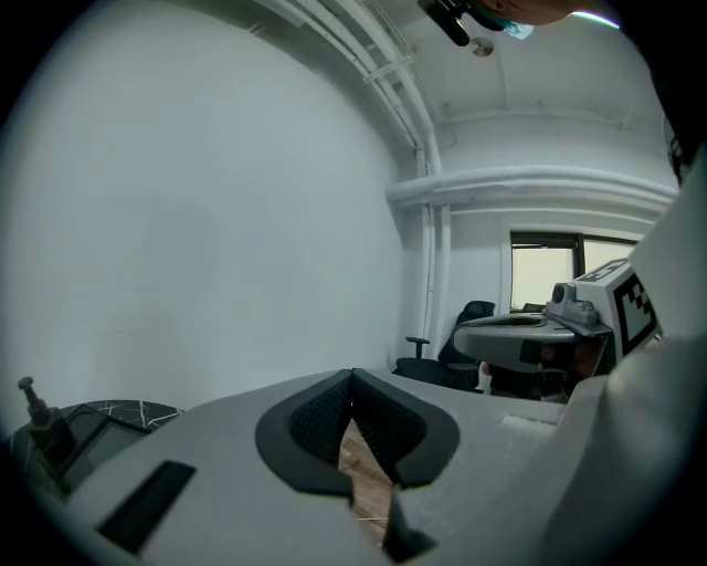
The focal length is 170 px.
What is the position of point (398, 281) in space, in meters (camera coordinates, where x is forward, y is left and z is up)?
(1.670, -0.468, 0.021)

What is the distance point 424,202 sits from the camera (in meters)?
1.423

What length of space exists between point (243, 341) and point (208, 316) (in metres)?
0.177

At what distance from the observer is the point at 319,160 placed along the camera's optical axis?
85.5cm

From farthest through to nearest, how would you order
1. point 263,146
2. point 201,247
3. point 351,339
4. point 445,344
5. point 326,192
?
point 445,344 > point 351,339 > point 326,192 > point 263,146 > point 201,247

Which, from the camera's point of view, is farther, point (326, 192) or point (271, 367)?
point (326, 192)

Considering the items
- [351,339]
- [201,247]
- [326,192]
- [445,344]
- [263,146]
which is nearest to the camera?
[201,247]

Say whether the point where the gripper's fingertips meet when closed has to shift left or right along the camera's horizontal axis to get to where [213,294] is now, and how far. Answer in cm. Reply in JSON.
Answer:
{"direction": "left", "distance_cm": 52.5}

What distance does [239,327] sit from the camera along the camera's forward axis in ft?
1.945

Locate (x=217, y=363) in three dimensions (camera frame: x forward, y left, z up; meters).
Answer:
(0.510, 0.531, -0.313)

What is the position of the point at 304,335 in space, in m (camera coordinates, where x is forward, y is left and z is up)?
(0.846, 0.256, -0.277)

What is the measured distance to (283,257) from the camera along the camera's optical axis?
739 millimetres

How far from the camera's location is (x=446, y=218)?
4.534 ft

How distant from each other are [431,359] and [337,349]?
0.913m

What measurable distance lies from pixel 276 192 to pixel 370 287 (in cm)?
91.2

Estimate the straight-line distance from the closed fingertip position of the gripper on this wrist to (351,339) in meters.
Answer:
1.101

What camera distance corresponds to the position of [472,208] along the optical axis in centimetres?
138.0

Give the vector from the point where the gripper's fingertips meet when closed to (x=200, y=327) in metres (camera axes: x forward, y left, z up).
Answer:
(0.366, 0.565, -0.110)

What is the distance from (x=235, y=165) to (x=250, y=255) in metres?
0.394

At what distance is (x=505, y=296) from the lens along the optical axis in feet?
3.983

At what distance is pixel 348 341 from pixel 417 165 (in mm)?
1820

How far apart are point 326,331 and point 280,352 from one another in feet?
1.002

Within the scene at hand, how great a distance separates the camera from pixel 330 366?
100.1 centimetres

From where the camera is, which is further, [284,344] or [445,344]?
[445,344]

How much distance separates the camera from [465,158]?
126.2cm

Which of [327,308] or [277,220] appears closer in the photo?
[277,220]

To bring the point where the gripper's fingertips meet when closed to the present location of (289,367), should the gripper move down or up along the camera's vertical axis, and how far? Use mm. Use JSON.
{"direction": "down", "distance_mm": 381}
